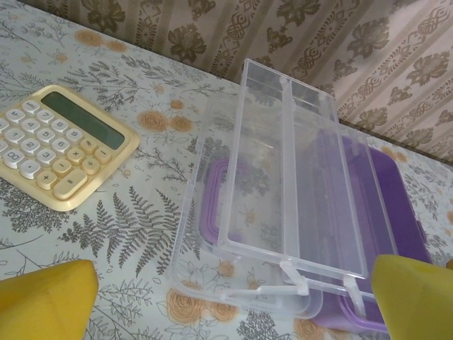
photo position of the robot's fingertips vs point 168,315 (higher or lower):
higher
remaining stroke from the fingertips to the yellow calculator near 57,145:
19.9 cm
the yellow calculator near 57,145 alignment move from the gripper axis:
left 18.2 cm, down 3.0 cm
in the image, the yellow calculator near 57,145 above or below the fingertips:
above
